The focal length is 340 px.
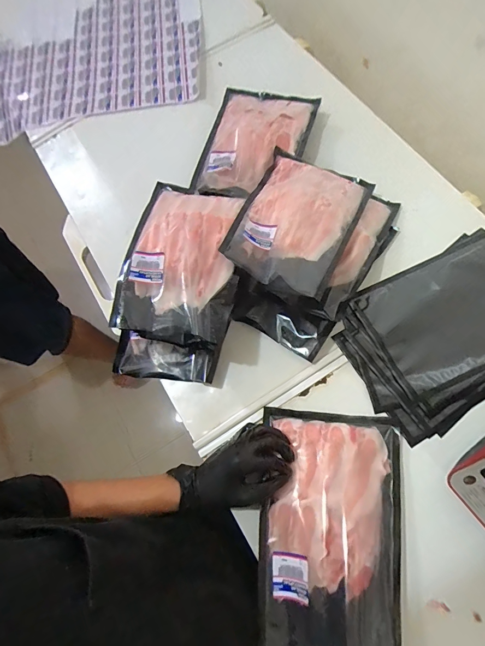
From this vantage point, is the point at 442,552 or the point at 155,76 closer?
the point at 442,552

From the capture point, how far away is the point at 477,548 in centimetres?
46.8

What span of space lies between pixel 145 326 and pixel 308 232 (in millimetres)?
290

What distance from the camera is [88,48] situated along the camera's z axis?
809 mm

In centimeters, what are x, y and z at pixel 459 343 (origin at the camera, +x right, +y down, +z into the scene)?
(34.5, 3.3, 54.6)

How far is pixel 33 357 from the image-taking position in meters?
1.197

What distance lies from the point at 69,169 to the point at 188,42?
408mm

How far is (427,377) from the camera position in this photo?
20.81 inches

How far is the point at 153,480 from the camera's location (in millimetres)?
482

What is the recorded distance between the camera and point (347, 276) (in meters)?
0.559

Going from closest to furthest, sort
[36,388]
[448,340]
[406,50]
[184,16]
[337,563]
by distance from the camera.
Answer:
[337,563], [448,340], [406,50], [184,16], [36,388]

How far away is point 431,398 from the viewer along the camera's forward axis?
0.522m

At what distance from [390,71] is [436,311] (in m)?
0.572

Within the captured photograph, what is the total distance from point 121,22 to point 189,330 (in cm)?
82.5

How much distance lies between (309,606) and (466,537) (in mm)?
238

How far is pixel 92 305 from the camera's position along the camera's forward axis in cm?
183.5

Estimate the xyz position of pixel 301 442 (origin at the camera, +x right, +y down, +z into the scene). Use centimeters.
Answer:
(8.7, 17.7, 50.5)

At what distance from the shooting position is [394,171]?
25.51 inches

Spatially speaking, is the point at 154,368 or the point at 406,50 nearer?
the point at 154,368

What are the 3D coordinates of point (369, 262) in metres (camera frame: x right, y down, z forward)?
(0.211, -0.101, 0.569)

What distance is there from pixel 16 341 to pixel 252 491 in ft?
3.584

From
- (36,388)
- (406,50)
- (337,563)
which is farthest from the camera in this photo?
(36,388)

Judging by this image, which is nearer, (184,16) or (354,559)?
(354,559)
